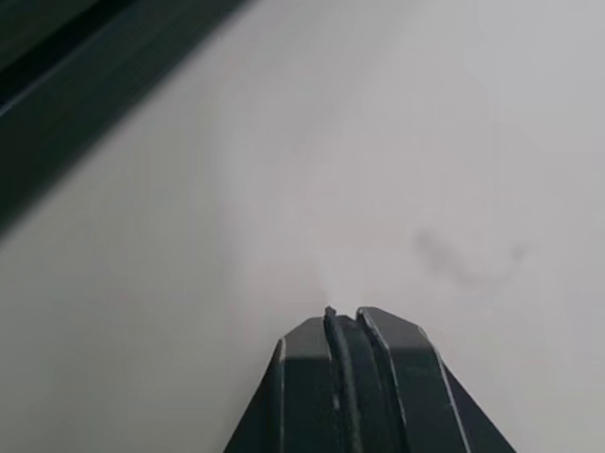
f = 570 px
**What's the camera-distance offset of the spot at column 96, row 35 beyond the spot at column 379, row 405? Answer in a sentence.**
The distance from the camera to the spot at column 96, row 35 minus the distance to the spot at column 379, row 405 comes out to 48 millimetres.

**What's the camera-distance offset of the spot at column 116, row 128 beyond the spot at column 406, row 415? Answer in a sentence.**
The distance from the camera to the spot at column 116, row 128 minus the distance to the spot at column 406, row 415 comes out to 72 millimetres.

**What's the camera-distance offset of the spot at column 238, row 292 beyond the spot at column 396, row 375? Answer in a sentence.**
The distance from the camera to the spot at column 238, row 292 minus the distance to the spot at column 396, row 375 comes out to 52 millimetres.

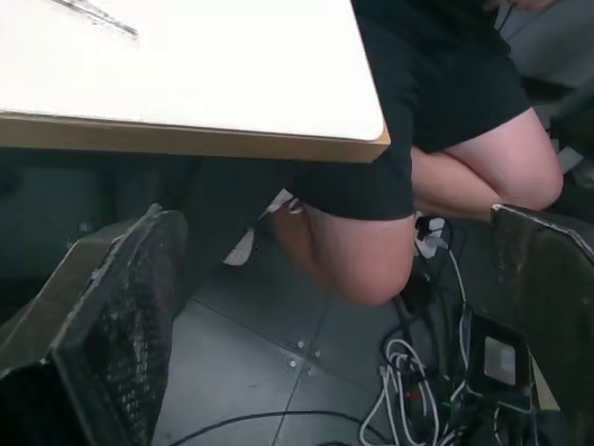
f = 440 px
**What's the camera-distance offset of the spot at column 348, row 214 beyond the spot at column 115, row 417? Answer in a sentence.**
The distance from the camera to the spot at column 348, row 214 minus the distance to the spot at column 115, row 417 comes out to 444 millimetres.

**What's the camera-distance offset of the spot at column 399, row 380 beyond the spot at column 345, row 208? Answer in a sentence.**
The distance from the camera to the spot at column 399, row 380 minus the distance to the spot at column 345, row 208 comes out to 486 millimetres.

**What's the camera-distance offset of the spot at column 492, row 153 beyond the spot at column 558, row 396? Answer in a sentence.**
The distance from the camera to the spot at column 492, row 153 minus the distance to the spot at column 558, row 396 comes out to 584 millimetres.

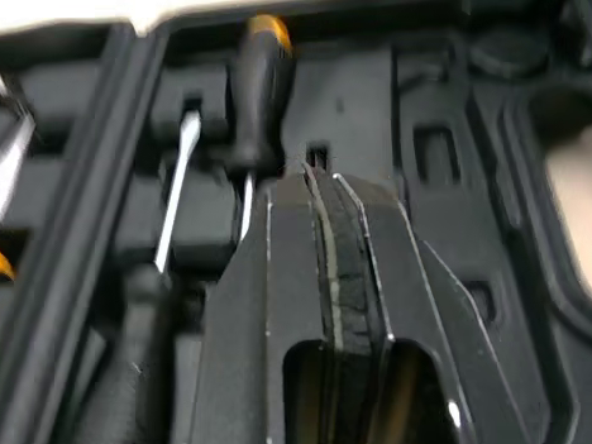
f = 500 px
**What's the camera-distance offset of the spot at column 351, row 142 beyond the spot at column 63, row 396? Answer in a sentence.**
The distance from the camera to the spot at column 351, row 142 minus the distance to the spot at column 63, row 396 comes out to 43 millimetres.

